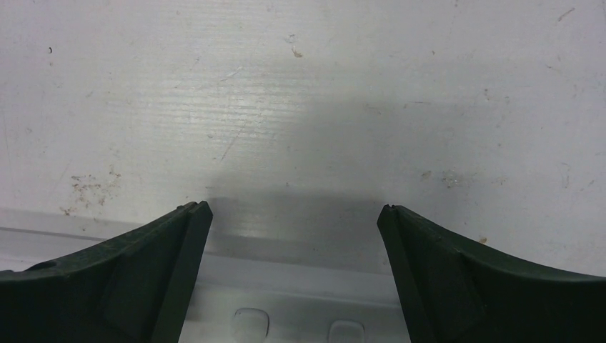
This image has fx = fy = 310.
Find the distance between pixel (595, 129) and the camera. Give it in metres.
The camera is 0.150 metres from pixel (595, 129).
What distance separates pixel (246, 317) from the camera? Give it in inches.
Depth: 5.2 inches.
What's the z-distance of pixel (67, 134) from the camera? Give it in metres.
Depth: 0.155 metres.
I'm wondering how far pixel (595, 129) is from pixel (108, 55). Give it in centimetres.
Around 24.1 centimetres, point to point.
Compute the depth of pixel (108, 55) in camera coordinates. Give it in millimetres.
It's roughly 149 millimetres from the lens.
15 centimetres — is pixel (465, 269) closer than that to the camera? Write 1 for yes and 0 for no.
1
